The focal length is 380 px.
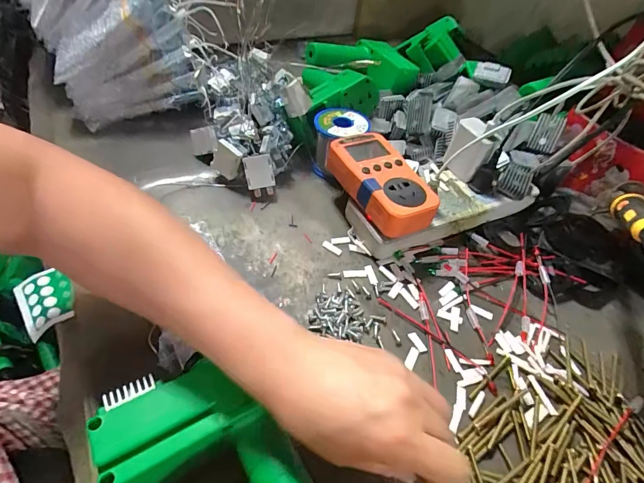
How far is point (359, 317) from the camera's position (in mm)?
341

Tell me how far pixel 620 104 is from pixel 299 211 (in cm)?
34.7

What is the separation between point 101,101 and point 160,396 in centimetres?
40.3

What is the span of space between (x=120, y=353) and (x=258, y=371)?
141mm

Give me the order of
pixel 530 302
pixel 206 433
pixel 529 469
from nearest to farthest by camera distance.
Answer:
pixel 206 433 → pixel 529 469 → pixel 530 302

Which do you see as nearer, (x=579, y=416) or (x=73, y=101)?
(x=579, y=416)

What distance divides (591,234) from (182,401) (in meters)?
0.44

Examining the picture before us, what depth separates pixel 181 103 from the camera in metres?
0.52

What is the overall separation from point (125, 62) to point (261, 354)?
0.42 metres

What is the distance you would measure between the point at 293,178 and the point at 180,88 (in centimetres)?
19.9

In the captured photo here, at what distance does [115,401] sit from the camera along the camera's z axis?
0.781 feet

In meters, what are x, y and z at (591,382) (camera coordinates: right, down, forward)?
(0.227, 0.119, 0.320)

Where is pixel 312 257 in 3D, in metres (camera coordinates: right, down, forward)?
(-0.010, 0.016, 0.390)

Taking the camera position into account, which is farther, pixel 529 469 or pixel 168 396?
pixel 529 469

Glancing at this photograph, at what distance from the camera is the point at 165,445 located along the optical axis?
0.728 feet

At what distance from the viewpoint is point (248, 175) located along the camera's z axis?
0.42 metres

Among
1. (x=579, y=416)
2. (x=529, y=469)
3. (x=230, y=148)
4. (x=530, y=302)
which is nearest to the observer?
(x=529, y=469)

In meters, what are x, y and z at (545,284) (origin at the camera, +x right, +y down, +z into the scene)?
(0.227, 0.044, 0.385)

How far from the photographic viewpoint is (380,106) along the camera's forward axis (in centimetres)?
53.4

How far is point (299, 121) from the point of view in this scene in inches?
18.31

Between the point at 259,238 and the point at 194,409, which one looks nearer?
the point at 194,409

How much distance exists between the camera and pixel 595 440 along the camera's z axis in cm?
28.8

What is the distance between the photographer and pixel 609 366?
13.19 inches
